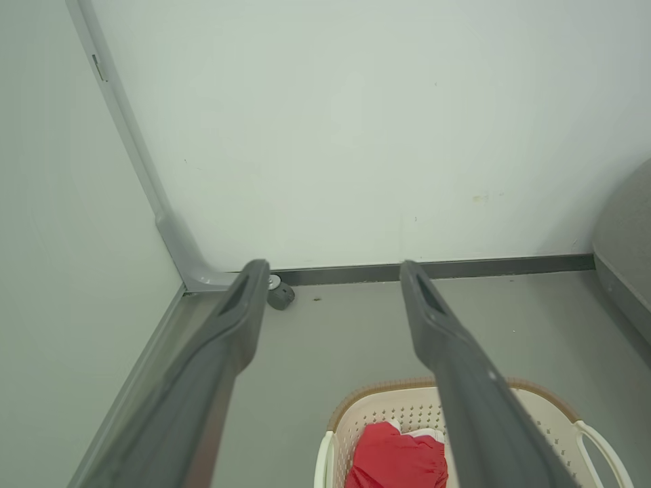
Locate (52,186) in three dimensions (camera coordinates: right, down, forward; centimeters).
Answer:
(-35.1, -7.5, 41.9)

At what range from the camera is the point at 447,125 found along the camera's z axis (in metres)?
0.566

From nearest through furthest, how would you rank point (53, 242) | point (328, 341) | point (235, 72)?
point (53, 242), point (235, 72), point (328, 341)

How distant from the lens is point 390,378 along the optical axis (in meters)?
0.568

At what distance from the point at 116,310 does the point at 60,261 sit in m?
0.125

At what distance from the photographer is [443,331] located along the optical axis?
0.088m

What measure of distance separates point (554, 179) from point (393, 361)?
0.464 m

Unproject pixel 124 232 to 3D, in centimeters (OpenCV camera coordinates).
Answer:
(-33.4, -1.9, 54.6)

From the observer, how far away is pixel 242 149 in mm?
604

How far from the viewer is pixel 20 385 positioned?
1.158 ft

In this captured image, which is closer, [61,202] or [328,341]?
[61,202]

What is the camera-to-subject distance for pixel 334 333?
0.660 metres

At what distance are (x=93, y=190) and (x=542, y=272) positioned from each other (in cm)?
90.1

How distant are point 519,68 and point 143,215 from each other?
68.2 centimetres

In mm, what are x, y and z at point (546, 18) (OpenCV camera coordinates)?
(326, -333, 469)

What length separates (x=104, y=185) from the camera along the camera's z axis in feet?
1.663

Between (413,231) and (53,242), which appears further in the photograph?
(413,231)

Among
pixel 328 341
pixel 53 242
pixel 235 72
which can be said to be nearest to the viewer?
pixel 53 242

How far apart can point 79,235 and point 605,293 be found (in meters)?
0.988

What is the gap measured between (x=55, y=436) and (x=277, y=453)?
0.293 meters

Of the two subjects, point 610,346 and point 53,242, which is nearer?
point 53,242

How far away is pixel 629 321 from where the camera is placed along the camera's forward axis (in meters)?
0.614

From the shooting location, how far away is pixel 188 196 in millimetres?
662
